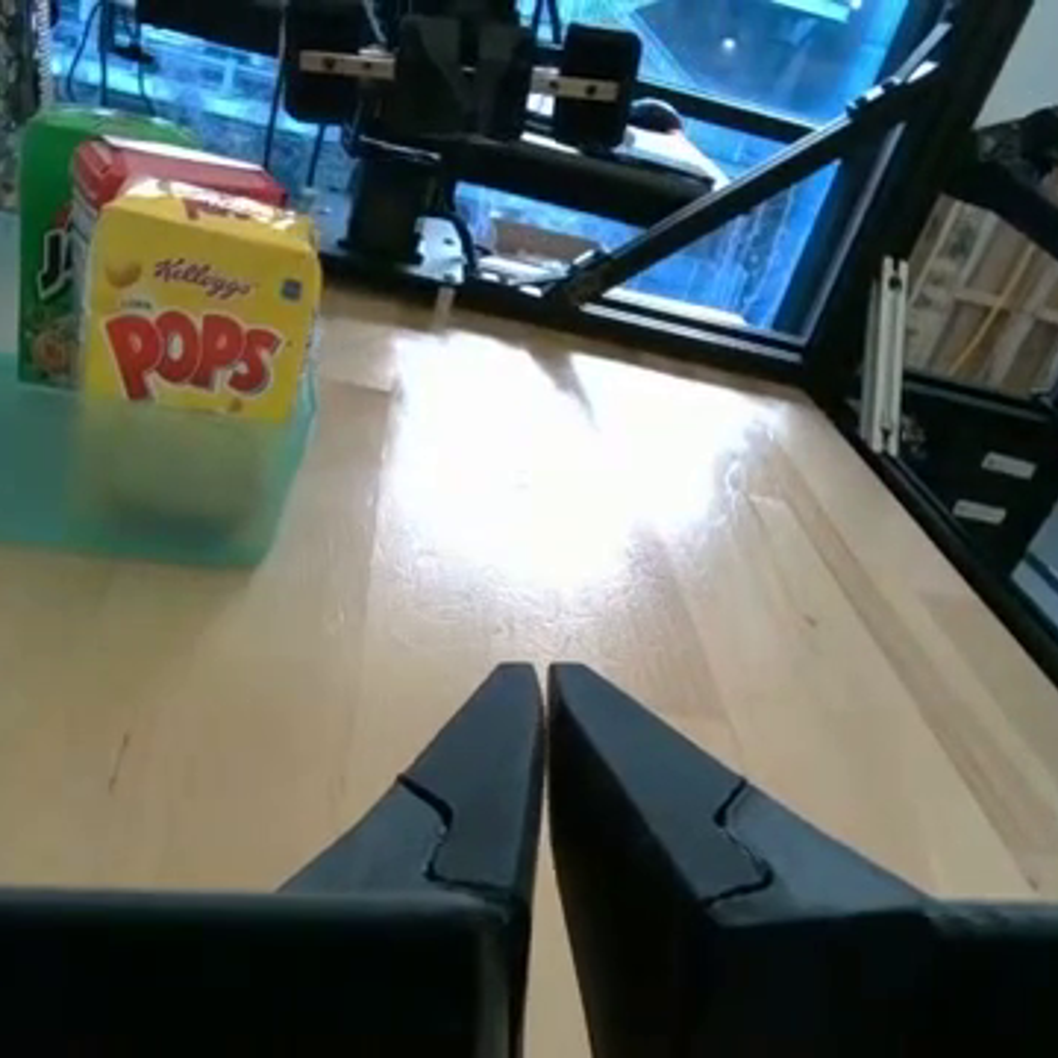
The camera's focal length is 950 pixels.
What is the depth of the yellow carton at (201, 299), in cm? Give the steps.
Actual span ≈ 7.6 cm
Opposite edges: (87, 279), (312, 320)
Apparent span = √((312 - 87)² + (320 - 279)²) = 229 px
Distance from the camera = focal length × actual span / apparent span = 950 × 7.6 / 229 = 31.5 cm
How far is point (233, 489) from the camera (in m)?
0.345
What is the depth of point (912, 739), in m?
0.379
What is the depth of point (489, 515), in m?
0.451
